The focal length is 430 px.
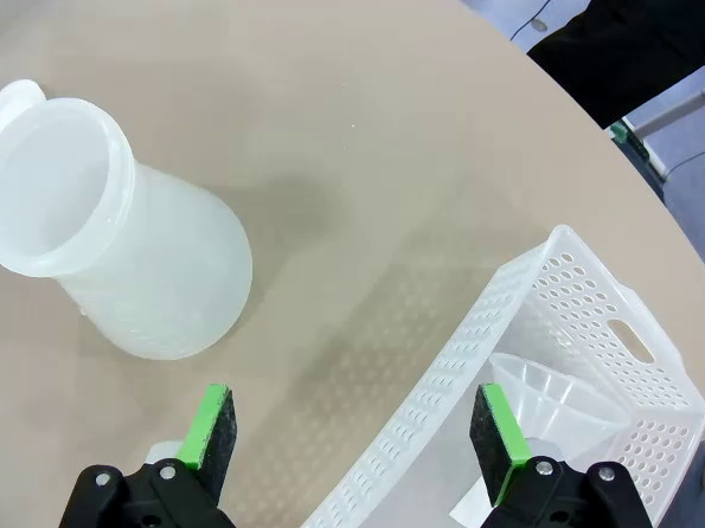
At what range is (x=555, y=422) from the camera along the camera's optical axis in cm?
28.3

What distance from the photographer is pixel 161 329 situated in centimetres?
18.1

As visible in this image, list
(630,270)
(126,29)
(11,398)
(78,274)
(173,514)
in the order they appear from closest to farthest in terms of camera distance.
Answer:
(173,514) < (78,274) < (11,398) < (126,29) < (630,270)

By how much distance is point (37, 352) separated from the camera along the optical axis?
221 mm

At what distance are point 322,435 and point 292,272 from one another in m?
0.10

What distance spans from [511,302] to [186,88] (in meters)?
0.25

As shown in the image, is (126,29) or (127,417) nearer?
(127,417)

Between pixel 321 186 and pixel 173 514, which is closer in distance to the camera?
pixel 173 514

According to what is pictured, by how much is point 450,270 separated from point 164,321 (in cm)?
18.5

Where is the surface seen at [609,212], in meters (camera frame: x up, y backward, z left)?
(0.045, -0.323, -0.221)

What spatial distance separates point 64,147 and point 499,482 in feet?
0.47

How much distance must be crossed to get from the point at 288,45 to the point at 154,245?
225 millimetres

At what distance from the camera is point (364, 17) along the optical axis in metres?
0.30

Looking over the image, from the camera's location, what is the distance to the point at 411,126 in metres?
0.29

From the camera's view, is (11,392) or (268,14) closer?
(11,392)

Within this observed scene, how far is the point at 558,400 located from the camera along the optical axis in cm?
28.6

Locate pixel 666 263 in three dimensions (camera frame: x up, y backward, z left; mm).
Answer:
(2, -334, -300)

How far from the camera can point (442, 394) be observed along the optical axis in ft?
0.68

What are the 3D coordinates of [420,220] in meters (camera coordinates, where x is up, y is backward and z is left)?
(0.029, -0.284, -0.045)

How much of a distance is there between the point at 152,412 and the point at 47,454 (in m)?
0.09

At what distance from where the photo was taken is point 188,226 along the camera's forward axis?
0.15 metres

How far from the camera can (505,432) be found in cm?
10.6

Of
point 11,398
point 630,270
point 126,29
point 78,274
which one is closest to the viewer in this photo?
point 78,274
